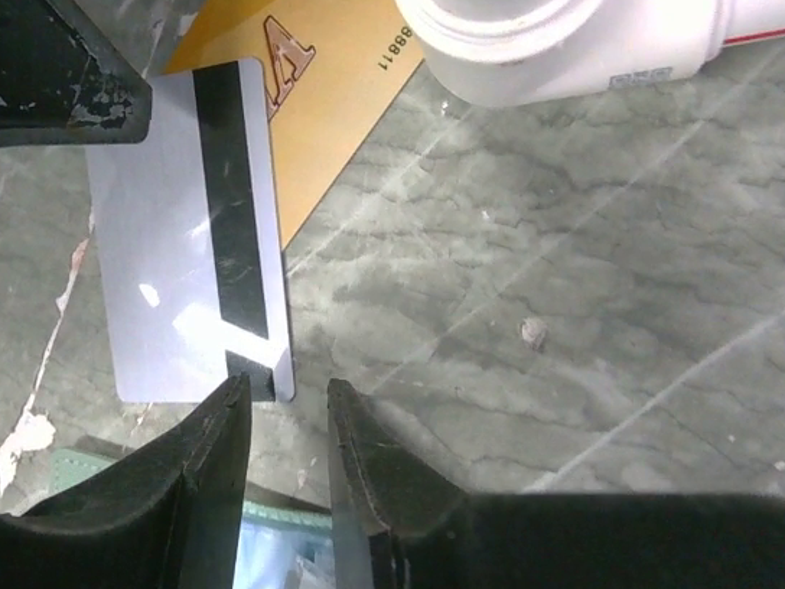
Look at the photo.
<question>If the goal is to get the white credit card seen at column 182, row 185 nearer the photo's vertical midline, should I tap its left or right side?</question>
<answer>left</answer>
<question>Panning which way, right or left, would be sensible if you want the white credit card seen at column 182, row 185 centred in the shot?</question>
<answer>left</answer>
